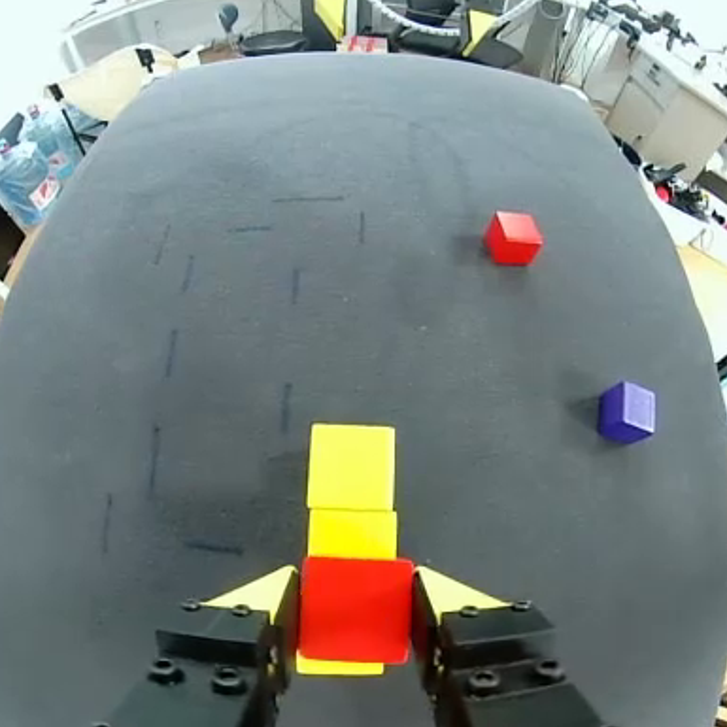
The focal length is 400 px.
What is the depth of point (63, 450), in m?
0.228
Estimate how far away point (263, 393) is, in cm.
24.2
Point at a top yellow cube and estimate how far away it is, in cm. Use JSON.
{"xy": [350, 471], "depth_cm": 14.0}
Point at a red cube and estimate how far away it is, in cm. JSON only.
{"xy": [514, 238], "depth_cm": 24.7}
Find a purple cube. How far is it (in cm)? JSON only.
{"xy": [627, 405], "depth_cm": 21.2}
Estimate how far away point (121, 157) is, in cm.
32.1
